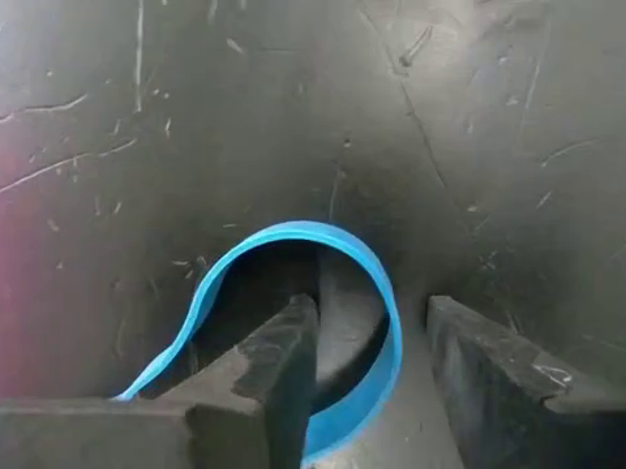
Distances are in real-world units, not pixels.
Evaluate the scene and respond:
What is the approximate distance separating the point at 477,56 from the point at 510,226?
40mm

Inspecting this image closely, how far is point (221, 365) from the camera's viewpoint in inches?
2.70

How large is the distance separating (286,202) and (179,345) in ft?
0.141

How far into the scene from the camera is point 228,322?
10.6 centimetres

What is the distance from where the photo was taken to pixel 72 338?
10.9 centimetres

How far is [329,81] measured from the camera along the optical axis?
96mm

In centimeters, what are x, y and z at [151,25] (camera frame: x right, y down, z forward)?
(-3.6, -4.7, 9.6)

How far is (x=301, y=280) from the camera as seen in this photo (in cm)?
10.3

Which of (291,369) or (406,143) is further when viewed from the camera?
(406,143)

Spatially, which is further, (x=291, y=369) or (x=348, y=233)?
(x=348, y=233)

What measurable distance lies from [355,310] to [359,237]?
1.8 centimetres

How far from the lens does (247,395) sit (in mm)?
59

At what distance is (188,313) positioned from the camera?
0.099m

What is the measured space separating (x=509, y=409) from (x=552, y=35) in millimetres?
80

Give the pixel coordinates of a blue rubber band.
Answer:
(363, 261)

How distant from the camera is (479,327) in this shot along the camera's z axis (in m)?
0.082

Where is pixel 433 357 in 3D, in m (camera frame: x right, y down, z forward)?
(0.029, 0.029, 0.098)
